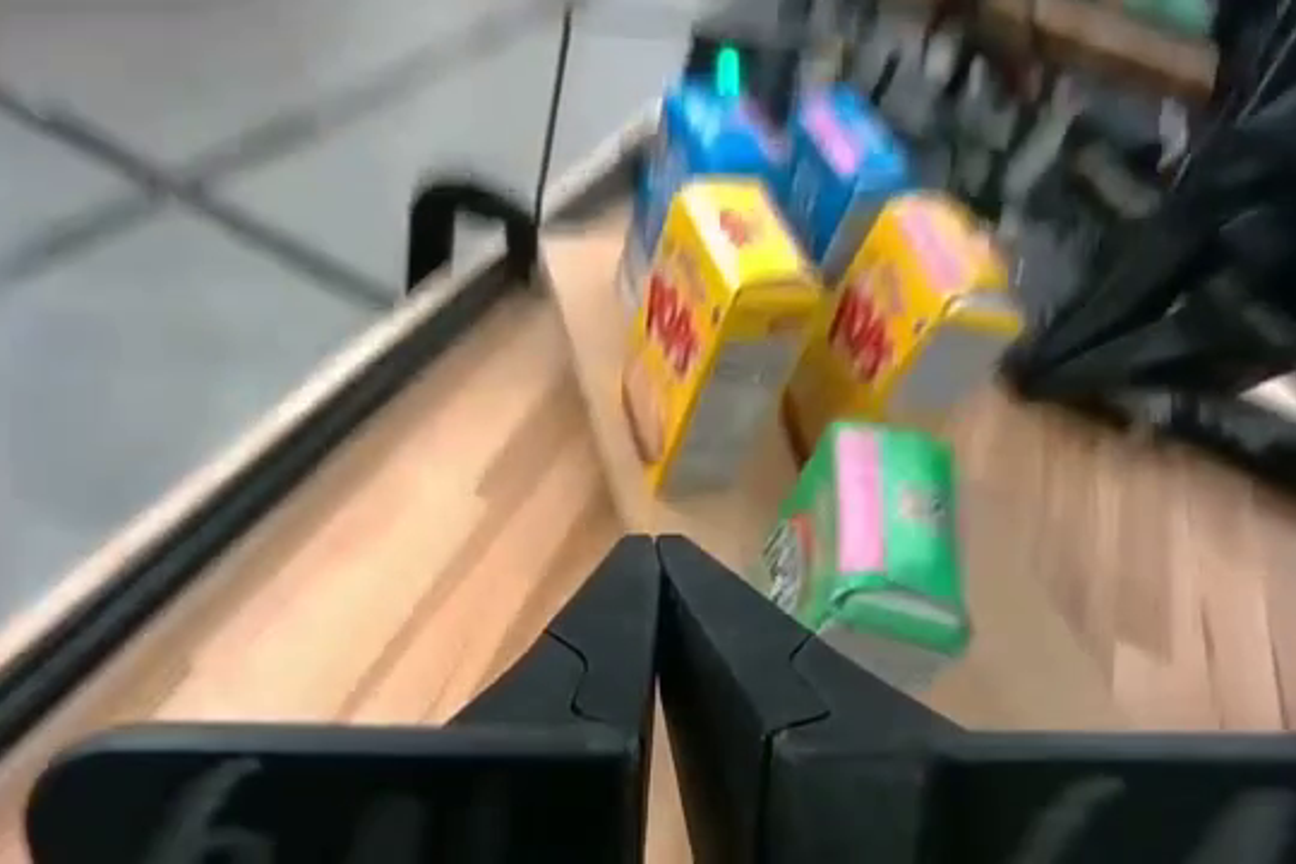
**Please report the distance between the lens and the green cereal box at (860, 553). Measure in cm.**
~22.3 cm

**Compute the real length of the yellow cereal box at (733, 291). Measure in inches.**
~5.5 in

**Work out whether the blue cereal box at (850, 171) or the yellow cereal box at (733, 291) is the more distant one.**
the blue cereal box

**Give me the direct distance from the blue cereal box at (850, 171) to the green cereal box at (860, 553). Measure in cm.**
~22.1 cm

